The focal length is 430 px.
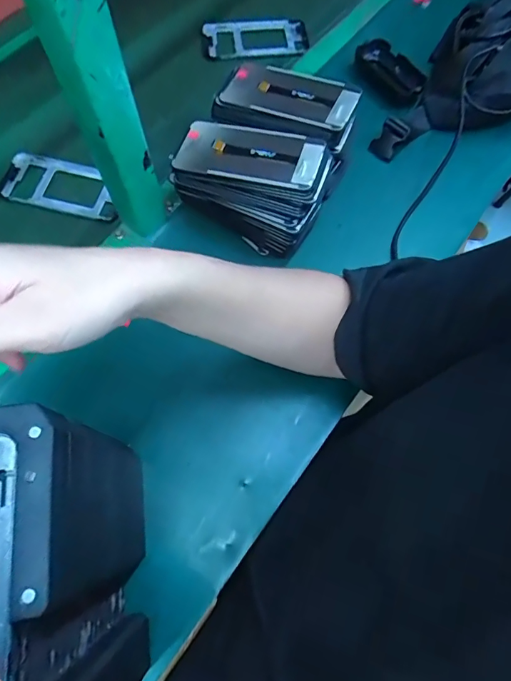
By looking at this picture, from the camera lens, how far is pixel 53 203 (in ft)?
1.814

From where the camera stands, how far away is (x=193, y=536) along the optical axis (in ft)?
1.377

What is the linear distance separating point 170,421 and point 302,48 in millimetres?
597

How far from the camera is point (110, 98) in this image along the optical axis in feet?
1.162

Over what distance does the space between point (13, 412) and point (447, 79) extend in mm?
652

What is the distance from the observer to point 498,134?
607 millimetres

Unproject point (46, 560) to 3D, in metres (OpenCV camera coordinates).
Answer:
(-0.104, 0.109, 0.215)

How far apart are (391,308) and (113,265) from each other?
0.219 metres

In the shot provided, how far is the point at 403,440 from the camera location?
1.046ft

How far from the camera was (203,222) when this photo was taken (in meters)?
0.545

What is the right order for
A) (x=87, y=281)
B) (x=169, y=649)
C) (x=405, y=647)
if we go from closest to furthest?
1. (x=87, y=281)
2. (x=405, y=647)
3. (x=169, y=649)

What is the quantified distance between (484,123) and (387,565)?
590 mm

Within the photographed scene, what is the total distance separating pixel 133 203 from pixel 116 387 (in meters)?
0.198

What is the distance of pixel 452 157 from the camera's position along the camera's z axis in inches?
22.55

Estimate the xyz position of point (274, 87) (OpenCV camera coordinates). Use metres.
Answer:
(0.023, -0.302, 0.516)

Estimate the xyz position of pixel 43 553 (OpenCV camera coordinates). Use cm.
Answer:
(-10.6, 10.6, 21.6)

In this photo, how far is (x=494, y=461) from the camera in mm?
231

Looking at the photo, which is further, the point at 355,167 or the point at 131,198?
the point at 355,167

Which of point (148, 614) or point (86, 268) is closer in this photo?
point (86, 268)

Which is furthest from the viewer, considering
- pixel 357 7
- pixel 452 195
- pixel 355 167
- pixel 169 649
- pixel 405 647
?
pixel 357 7

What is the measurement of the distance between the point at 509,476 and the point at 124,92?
0.393 meters

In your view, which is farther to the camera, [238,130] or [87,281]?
[238,130]

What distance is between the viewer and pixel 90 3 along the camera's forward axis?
29.4cm
